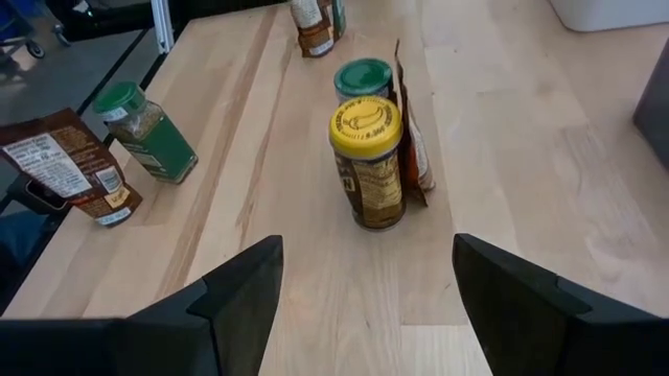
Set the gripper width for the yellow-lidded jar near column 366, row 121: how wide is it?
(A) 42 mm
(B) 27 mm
(A)
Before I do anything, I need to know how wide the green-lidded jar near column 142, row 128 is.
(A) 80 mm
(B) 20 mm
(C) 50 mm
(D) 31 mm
(C)
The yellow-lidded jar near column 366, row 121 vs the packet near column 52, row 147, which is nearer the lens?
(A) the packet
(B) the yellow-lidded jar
(B)
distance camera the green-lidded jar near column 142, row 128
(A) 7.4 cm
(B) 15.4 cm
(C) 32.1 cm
(C)
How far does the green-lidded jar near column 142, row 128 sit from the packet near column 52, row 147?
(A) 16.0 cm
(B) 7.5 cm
(B)
